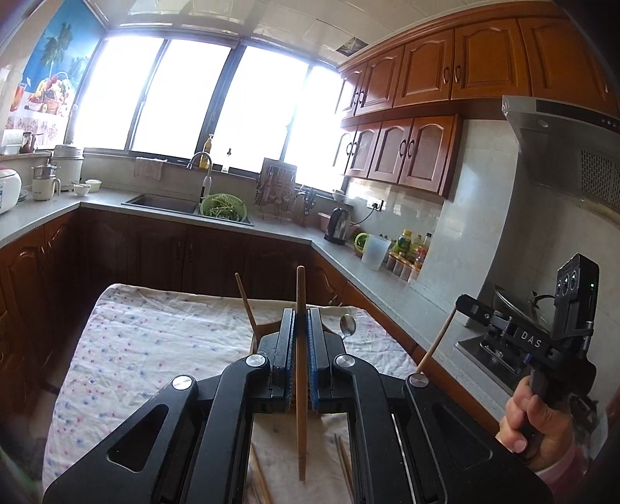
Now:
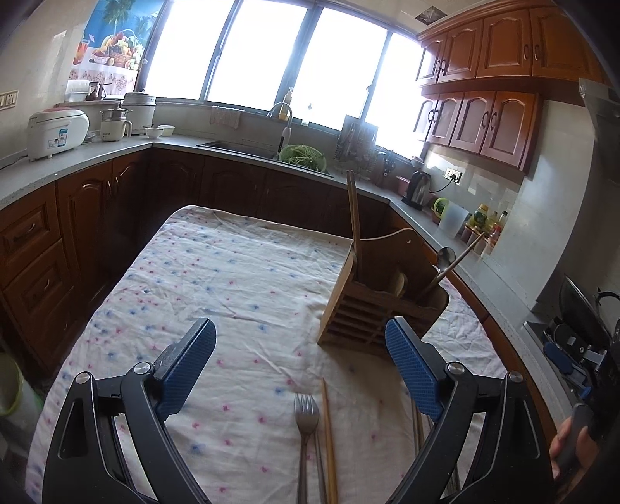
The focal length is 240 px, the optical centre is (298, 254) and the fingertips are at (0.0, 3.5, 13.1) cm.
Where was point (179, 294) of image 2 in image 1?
[119, 381]
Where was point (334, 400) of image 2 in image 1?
[264, 458]
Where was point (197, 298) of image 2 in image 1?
[134, 383]
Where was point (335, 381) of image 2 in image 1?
[262, 442]
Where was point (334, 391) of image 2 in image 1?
[262, 451]
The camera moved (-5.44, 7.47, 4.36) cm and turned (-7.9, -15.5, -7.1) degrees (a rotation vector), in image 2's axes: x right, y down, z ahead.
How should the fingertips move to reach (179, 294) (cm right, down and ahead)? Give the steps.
In image 1: (119, 381)
Lens distortion: too large to triangulate
Depth ≈ 32.7 cm
Right of the camera ≈ -17.9 cm
Down from the camera ≈ 6.0 cm
From the fingertips = (right, down, depth) − fingertips = (-17.9, 6.0, 32.7) − (0.0, 3.5, 13.1) = (-17.9, 2.5, 19.6) cm
Would closing now pinch that exact spot? no
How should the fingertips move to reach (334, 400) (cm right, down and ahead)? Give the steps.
In image 1: (264, 458)
Lens distortion: too large to triangulate
Depth ≈ 25.1 cm
Right of the camera ≈ 4.5 cm
Down from the camera ≈ 17.9 cm
From the fingertips = (right, down, depth) − fingertips = (4.5, 17.9, 25.1) − (0.0, 3.5, 13.1) = (4.5, 14.4, 12.0) cm
Would closing now pinch that exact spot? no
